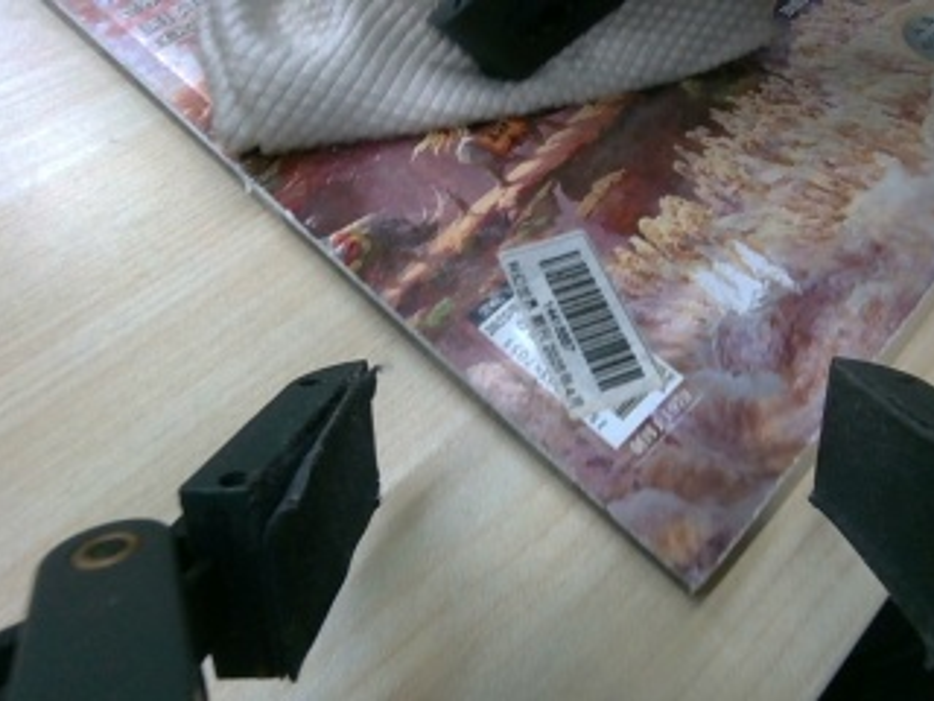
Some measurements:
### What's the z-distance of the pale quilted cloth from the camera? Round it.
5 inches

